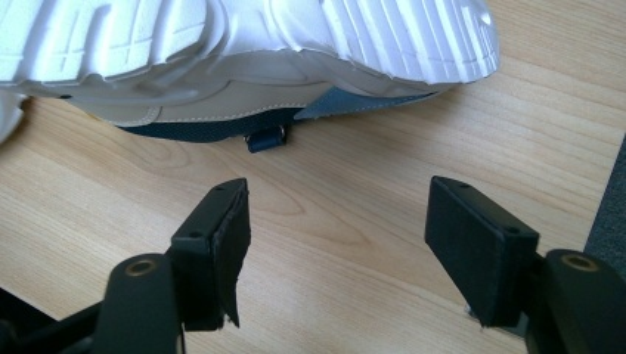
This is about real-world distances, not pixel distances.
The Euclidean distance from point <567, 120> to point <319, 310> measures 17.2 centimeters.
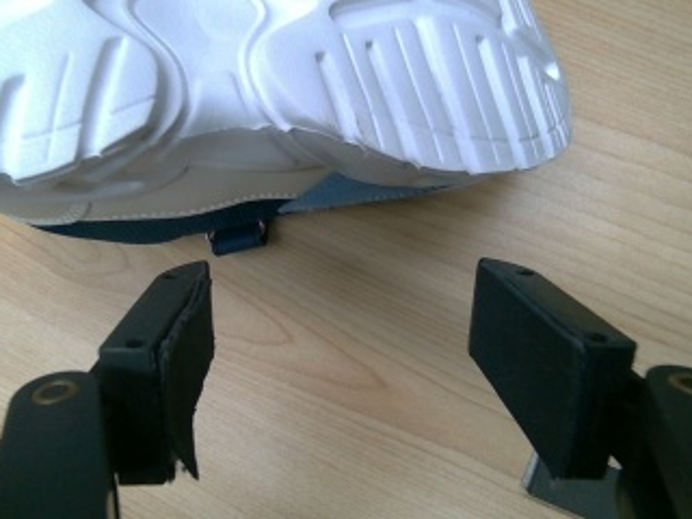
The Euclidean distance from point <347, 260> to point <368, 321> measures 2.6 centimeters.
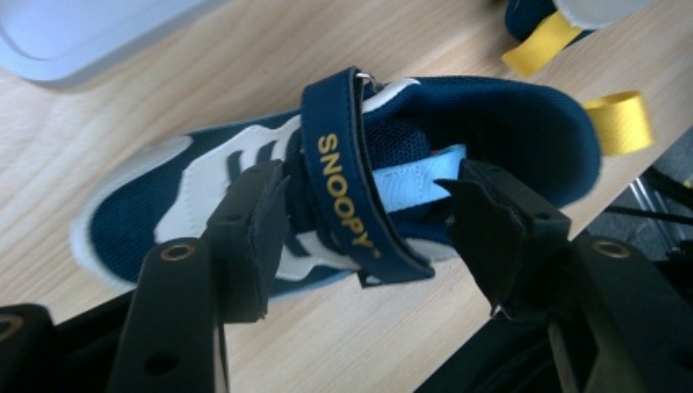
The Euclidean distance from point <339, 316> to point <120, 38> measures 18.6 centimeters.
